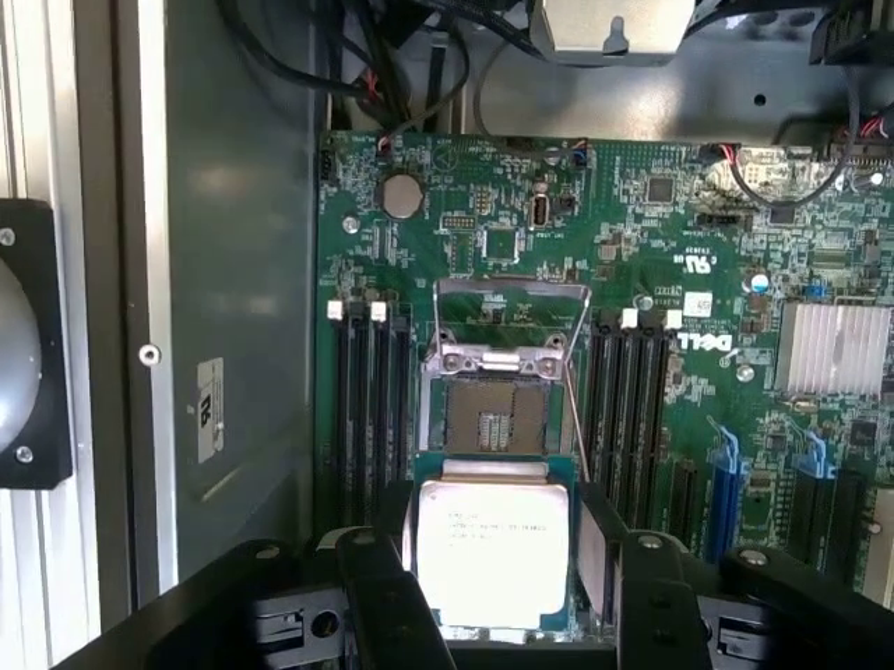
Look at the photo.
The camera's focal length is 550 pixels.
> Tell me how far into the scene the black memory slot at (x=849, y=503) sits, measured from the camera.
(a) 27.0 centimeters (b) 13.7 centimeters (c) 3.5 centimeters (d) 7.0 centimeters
a
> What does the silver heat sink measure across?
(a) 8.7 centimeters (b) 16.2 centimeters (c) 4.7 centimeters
c
